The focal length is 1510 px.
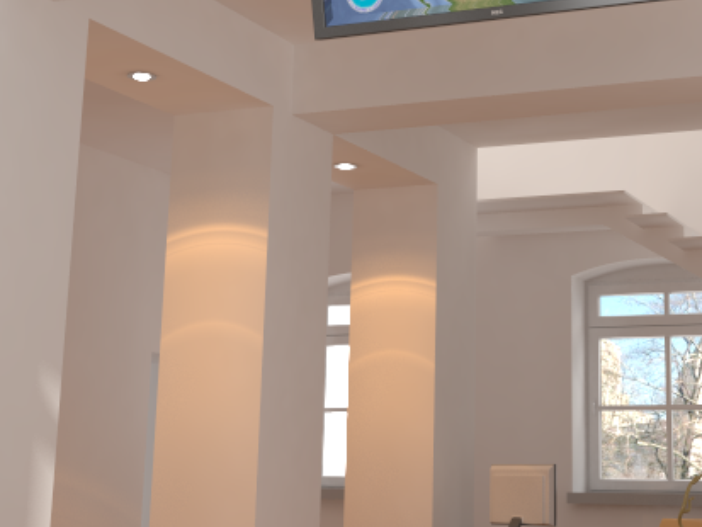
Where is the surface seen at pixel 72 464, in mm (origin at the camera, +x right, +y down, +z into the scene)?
(-1931, 1386, 10828)

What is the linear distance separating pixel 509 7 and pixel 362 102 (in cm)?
314

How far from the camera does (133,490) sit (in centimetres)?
1147

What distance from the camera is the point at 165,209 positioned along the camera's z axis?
39.2 ft

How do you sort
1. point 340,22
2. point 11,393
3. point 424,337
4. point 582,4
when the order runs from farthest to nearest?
1. point 424,337
2. point 11,393
3. point 340,22
4. point 582,4

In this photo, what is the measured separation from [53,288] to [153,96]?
1878 millimetres

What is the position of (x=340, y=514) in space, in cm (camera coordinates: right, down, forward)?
(-7, 197, 1220)

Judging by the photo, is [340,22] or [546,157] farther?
[546,157]

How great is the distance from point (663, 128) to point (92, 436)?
458cm

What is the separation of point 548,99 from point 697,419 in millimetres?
6066

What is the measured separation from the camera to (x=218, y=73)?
764cm

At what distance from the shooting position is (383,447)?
1000 cm

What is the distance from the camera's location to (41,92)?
20.9 feet

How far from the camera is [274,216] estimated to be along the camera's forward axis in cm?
810

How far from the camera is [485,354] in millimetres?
11839

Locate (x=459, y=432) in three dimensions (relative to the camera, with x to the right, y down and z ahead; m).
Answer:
(0.73, 1.13, 10.25)

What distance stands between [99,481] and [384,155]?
11.3ft

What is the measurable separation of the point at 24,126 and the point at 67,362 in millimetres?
4744

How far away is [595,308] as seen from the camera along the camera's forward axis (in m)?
11.8

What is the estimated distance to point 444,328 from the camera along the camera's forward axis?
10089 millimetres

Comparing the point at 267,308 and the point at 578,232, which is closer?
the point at 267,308

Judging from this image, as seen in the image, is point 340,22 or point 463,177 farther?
point 463,177

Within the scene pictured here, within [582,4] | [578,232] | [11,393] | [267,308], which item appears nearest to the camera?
[582,4]
